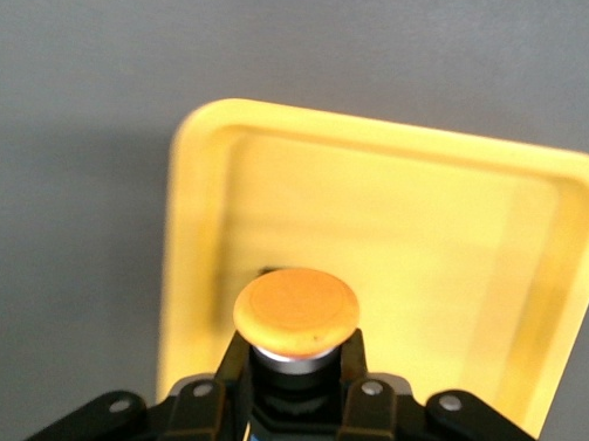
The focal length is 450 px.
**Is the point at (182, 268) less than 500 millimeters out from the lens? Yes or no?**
yes

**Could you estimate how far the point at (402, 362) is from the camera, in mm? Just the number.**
334

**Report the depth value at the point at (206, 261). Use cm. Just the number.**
30.6

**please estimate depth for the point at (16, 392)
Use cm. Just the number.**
37.2

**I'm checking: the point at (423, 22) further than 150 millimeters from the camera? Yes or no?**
yes

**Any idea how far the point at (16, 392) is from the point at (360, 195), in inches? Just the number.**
12.3

